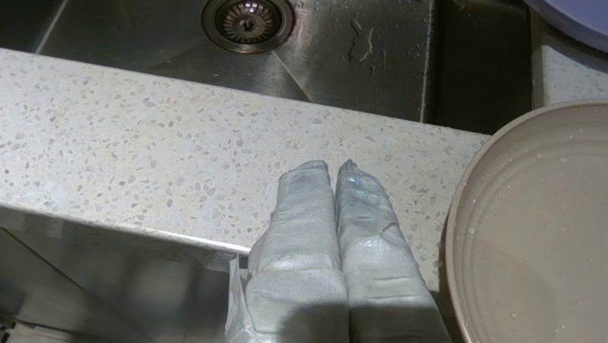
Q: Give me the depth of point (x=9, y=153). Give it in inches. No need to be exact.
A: About 10 in
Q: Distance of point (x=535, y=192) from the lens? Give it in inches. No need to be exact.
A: About 10 in
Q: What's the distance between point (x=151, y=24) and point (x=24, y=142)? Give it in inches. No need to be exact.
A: About 15 in
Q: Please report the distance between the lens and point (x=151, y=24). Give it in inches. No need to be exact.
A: About 23 in
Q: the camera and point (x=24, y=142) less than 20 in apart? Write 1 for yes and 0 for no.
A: 1
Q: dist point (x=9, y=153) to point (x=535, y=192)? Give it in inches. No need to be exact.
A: About 11 in
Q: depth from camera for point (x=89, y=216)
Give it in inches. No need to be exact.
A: About 9 in
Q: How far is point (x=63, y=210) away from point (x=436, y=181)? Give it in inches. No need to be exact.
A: About 8 in
